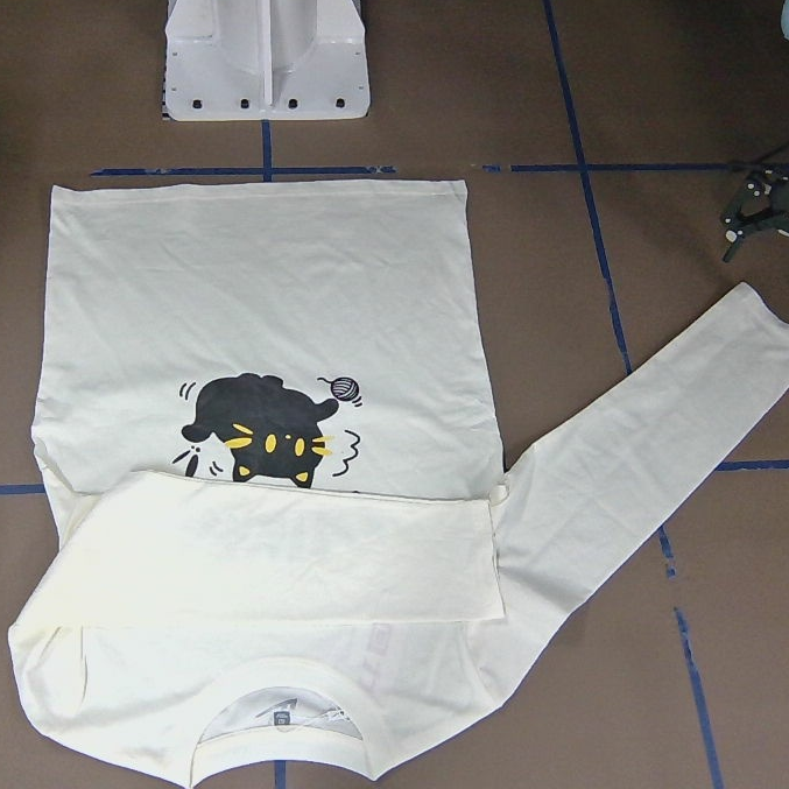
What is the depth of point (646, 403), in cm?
88.6
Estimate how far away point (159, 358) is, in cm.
88.3
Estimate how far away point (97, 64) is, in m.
1.061
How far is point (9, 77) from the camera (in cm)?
104.1
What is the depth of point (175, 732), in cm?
72.6
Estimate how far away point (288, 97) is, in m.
1.023
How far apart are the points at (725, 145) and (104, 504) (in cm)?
90.0
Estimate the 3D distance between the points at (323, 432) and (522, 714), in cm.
33.3
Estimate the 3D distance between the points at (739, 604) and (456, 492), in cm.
29.8
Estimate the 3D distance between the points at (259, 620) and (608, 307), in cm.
53.1
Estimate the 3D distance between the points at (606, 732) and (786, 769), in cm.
16.6
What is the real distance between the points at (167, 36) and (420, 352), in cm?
55.3
